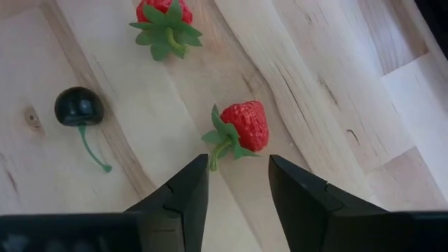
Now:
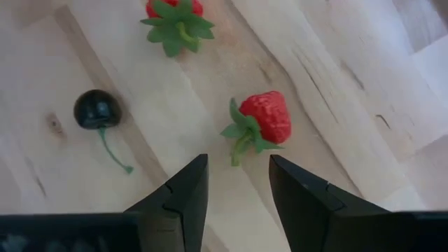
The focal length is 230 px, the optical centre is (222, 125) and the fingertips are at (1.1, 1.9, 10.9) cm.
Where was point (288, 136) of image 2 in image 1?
[264, 144]
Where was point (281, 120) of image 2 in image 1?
[259, 130]
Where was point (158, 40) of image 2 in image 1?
[146, 43]
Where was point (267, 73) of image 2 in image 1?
[249, 83]
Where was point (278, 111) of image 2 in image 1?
[257, 121]
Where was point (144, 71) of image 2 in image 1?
[130, 73]
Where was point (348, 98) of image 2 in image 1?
[323, 112]
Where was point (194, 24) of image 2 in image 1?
[183, 31]
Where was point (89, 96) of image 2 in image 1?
[72, 93]
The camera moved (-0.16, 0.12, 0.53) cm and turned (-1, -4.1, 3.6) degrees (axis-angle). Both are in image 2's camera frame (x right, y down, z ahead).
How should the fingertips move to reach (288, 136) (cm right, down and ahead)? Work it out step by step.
Match in image 1: (264, 144)
Lens distortion: small
With the camera's turn undone = (264, 144) rotated by (1, 4.1, -3.6) degrees = (282, 137)
Disparity in x = 282 - 288 = -6 px, too small to triangulate
Estimated depth ~ 13.0 cm
Right of the camera = (x - centre x) * depth / focal length = (288 - 222) * 13.0 / 230 = 3.7 cm
Down from the camera = (y - centre y) * depth / focal length = (136 - 125) * 13.0 / 230 = 0.6 cm
From the fingertips = (right, down, depth) - fingertips = (3.7, 0.6, 13.0) - (1.1, 1.9, 10.9) = (2.6, -1.3, 2.1) cm
Would the fingertips close on that exact spot? no
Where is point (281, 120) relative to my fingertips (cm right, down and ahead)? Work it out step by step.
Match in image 1: (259, 130)
Lens distortion: small
With the camera's turn undone = (259, 130) rotated by (1, 4.1, -3.6) degrees = (276, 123)
Disparity in x = 276 - 281 = -5 px, too small to triangulate
Estimated depth ~ 12.4 cm
Right of the camera = (x - centre x) * depth / focal length = (281 - 222) * 12.4 / 230 = 3.2 cm
Down from the camera = (y - centre y) * depth / focal length = (120 - 125) * 12.4 / 230 = -0.3 cm
From the fingertips = (right, down, depth) - fingertips = (3.2, -0.3, 12.4) - (1.1, 1.9, 10.9) = (2.1, -2.2, 1.5) cm
Would the fingertips close on that exact spot? no
